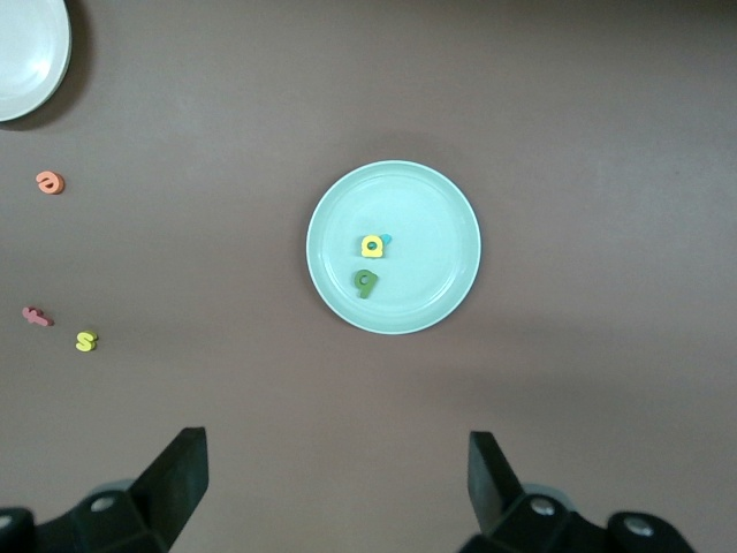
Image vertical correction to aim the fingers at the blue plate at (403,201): Up.
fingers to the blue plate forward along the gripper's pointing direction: 36.7 centimetres.
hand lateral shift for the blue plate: 5.2 centimetres right.
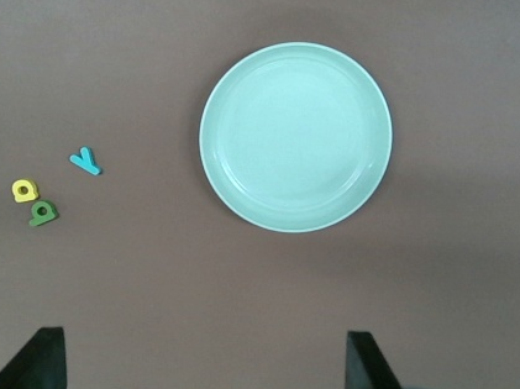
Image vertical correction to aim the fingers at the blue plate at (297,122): Up.
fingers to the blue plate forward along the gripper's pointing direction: 35.5 centimetres.
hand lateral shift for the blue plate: 7.3 centimetres right.
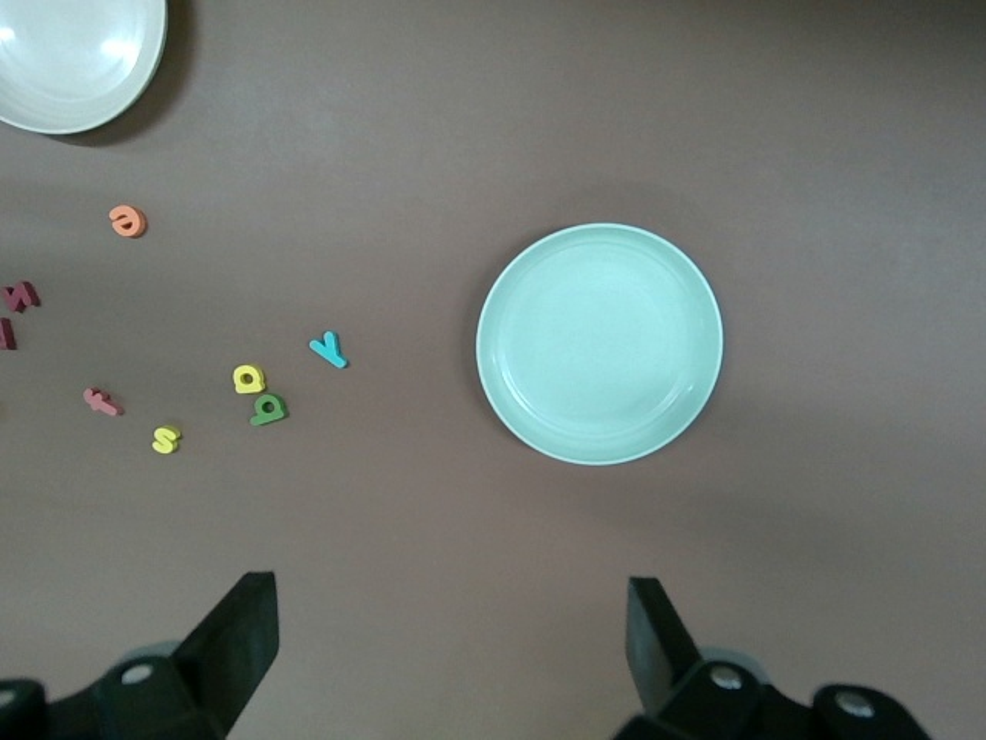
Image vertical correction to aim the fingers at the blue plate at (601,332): Up.
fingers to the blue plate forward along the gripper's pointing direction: 34.4 centimetres.
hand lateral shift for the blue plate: 10.2 centimetres right.
